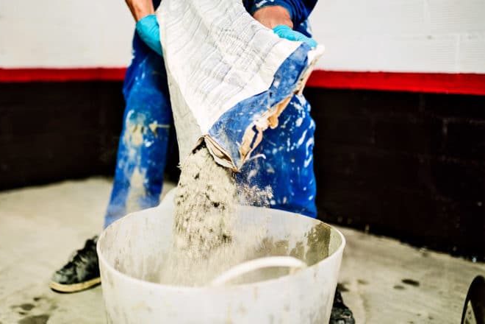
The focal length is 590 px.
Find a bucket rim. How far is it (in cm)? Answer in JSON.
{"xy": [215, 288], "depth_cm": 89.8}
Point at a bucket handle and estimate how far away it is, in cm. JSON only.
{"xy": [258, 266], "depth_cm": 91.4}
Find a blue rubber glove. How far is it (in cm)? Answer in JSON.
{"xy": [293, 35], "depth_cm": 113.6}
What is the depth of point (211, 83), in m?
1.141
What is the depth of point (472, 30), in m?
1.665
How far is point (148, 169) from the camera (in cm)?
161.5
